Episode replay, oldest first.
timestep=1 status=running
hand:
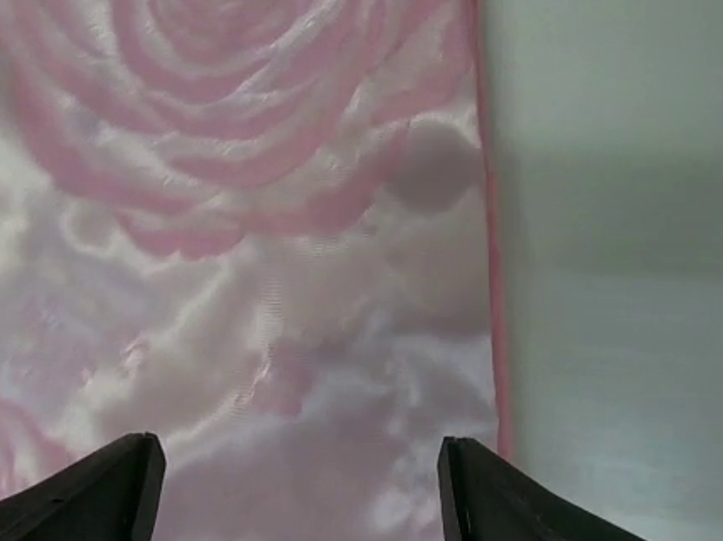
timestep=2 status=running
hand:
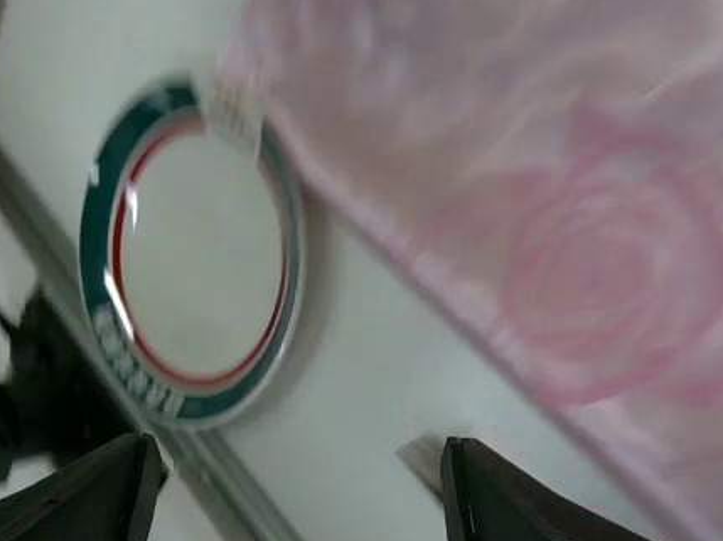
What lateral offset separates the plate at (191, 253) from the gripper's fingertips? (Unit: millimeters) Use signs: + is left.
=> 77
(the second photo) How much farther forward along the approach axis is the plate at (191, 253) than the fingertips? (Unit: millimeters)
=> 233
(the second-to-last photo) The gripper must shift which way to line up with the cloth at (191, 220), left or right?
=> left
